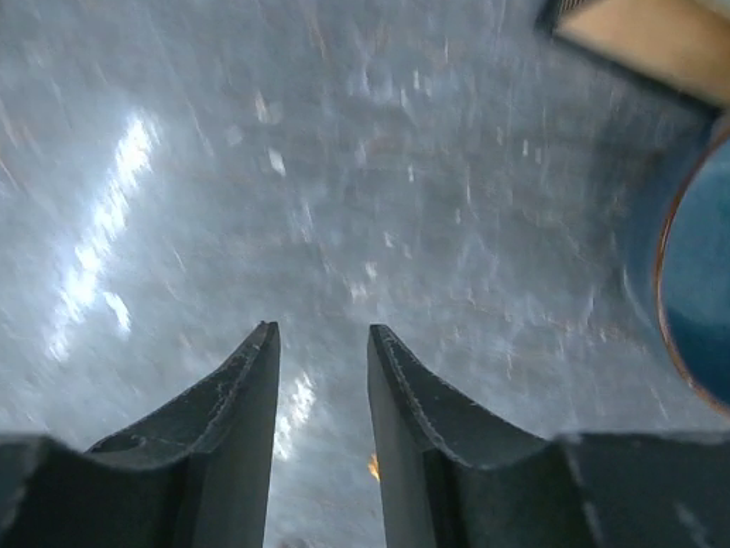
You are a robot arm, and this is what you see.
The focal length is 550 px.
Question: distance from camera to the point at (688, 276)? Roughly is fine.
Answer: 27 cm.

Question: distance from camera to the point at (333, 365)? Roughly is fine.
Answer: 28 cm.

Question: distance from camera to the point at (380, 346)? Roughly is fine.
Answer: 13 cm.

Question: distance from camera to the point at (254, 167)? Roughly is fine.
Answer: 26 cm.

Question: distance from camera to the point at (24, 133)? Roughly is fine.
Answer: 24 cm.

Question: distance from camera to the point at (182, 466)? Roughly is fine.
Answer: 6 cm.

